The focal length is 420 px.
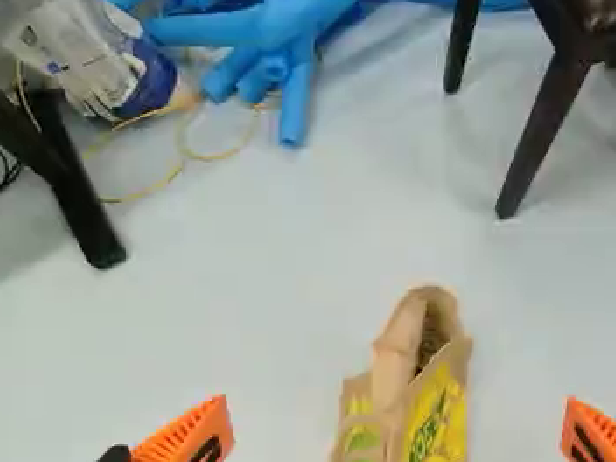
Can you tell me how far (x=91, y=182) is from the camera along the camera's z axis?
3.546ft

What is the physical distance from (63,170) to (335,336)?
2.070 feet

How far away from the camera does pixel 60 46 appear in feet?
3.291

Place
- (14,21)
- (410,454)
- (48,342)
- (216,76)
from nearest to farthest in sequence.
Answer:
1. (410,454)
2. (48,342)
3. (14,21)
4. (216,76)

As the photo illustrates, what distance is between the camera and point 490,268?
80.8 centimetres

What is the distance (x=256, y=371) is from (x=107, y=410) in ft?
0.890

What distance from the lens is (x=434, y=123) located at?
103.4 cm

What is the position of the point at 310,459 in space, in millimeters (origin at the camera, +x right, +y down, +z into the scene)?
(-3, 392, 676)

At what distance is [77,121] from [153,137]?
19.1 centimetres

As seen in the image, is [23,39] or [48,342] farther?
[23,39]

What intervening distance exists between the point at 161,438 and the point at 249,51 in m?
1.079

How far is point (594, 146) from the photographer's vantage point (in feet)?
3.048

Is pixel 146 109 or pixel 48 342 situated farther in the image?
pixel 146 109

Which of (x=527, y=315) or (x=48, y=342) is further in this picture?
(x=48, y=342)

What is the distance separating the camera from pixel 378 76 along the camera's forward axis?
3.746ft

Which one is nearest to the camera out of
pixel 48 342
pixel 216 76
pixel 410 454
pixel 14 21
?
pixel 410 454

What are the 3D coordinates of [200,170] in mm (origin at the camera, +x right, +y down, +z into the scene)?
(-235, -125, 1062)

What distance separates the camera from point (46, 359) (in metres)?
0.870

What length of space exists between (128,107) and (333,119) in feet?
1.477

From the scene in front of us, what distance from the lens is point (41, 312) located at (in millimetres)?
930

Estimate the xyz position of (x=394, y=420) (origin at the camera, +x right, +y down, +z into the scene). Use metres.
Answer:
(0.092, 0.209, 0.427)

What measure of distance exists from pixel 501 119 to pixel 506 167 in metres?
0.139

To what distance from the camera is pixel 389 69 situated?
1150 mm
